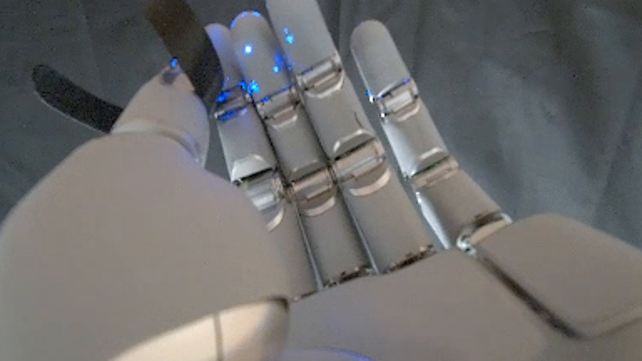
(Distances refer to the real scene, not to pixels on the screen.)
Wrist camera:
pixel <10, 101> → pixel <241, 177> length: 72.8 cm
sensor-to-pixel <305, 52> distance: 11.2 cm
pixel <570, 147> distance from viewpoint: 54.4 cm
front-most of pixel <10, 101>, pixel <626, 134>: pixel <626, 134>
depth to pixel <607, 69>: 51.1 cm
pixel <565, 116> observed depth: 53.3 cm
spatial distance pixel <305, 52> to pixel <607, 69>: 55.7 cm
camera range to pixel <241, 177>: 11.6 cm
